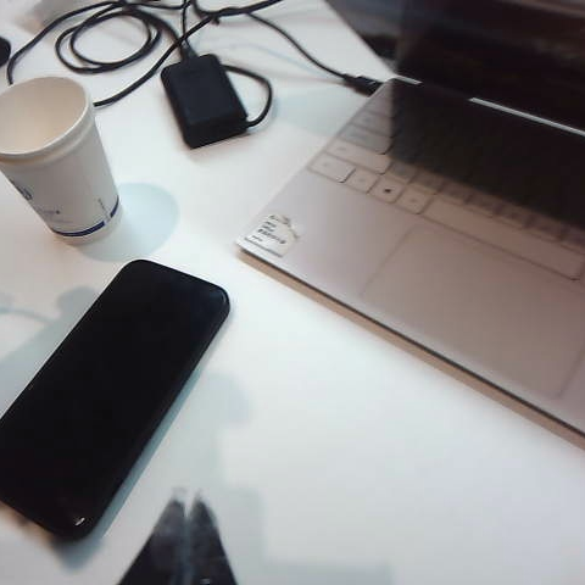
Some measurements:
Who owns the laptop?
Can't tell from the photo.
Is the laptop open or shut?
Open
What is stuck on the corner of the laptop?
A torn whitish sticker
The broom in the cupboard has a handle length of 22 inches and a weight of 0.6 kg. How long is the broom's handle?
The broom's handle is 22 inches long.
